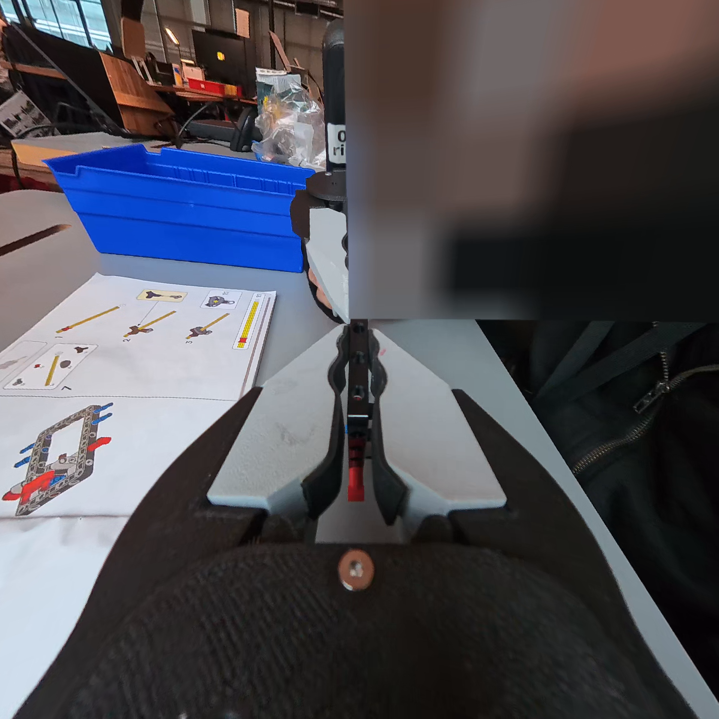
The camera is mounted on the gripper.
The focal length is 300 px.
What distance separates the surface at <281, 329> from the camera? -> 31.9 cm
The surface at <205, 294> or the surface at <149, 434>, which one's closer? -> The surface at <149, 434>
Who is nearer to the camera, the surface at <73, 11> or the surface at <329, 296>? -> The surface at <329, 296>
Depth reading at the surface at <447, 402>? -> 9.0 cm
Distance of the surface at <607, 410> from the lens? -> 24.4 cm
